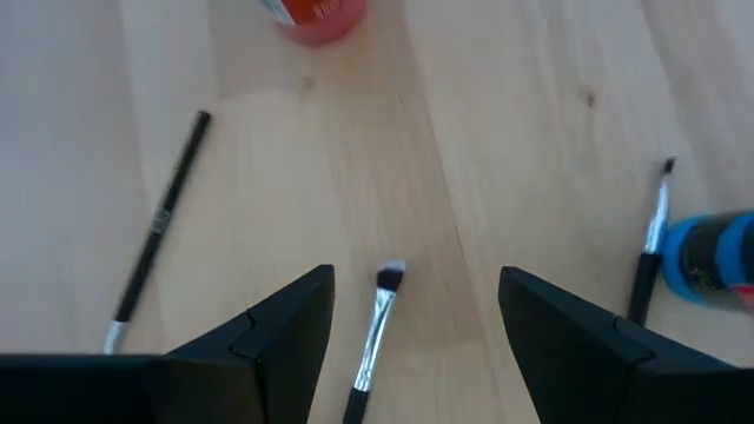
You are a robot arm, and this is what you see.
Q1. What's the left/right, up/down, in/out move that gets the jaws onto the blue bottle? A rough figure will do.
A1. Approximately 4 in to the right, 0 in up and 0 in forward.

Q2. How far off is the brush from the hand's fingertips? A rough figure will do.
A2. 2 in.

